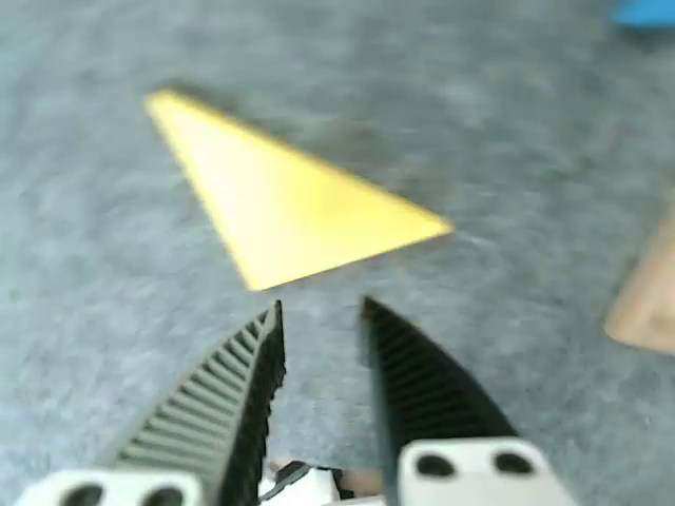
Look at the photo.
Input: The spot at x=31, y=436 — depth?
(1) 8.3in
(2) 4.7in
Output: 1
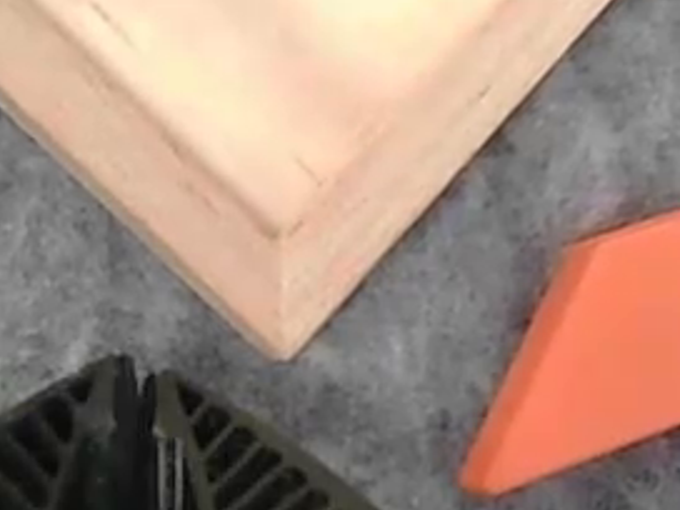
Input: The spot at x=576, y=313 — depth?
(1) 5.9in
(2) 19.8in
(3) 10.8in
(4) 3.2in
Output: 1
